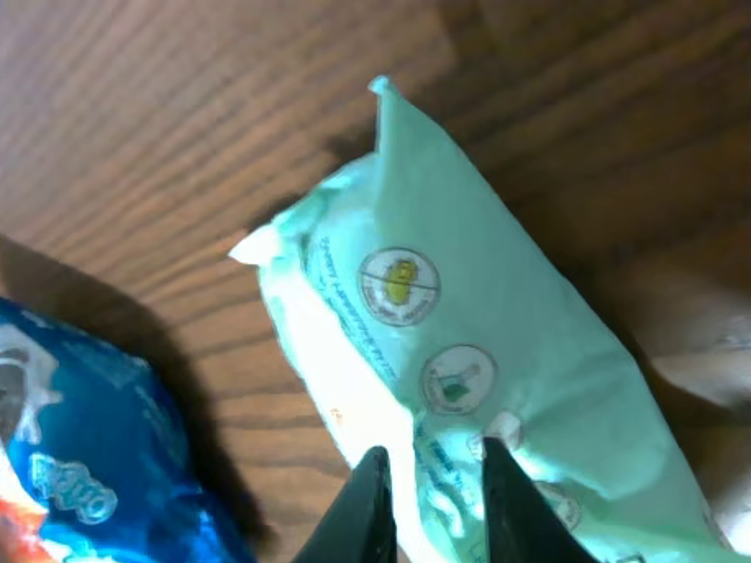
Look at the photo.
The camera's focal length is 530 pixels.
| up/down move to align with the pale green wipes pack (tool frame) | Up: 2.0 cm |
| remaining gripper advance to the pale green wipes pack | 1.6 cm |
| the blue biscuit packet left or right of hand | Left |
